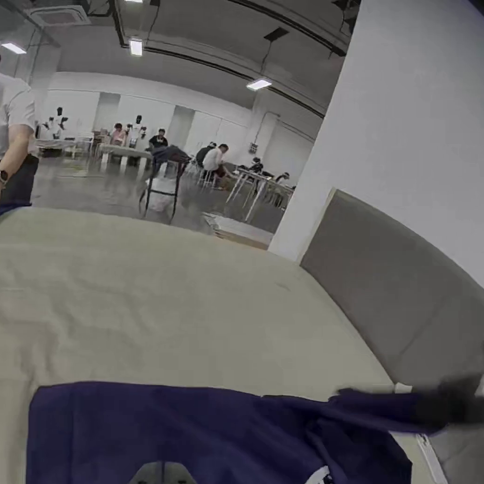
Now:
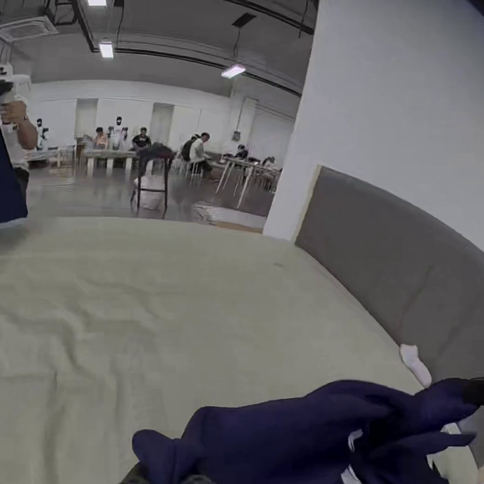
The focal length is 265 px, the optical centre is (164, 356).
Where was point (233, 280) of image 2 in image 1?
[231, 298]
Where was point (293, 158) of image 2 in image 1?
[307, 177]
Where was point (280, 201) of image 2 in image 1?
[290, 220]
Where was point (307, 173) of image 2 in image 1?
[321, 195]
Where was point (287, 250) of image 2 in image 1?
[291, 271]
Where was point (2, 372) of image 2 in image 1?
out of view
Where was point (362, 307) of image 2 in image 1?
[360, 337]
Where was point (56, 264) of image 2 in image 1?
[50, 259]
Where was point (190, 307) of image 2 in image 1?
[183, 322]
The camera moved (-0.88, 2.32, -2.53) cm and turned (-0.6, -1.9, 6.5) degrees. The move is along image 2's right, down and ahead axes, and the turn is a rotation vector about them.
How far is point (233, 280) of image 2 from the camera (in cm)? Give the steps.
Same point in image 1: (231, 298)
Lens distortion: small
With the camera's turn undone = (231, 298) rotated by (0.6, 1.9, -6.5) degrees = (233, 287)
Parallax in y = 287 - 280 = 7 px, too small to triangulate
Depth by eye ~ 63.2 cm
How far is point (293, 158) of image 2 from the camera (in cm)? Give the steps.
Same point in image 1: (307, 177)
Lens distortion: too large to triangulate
Depth by eye ~ 107.9 cm
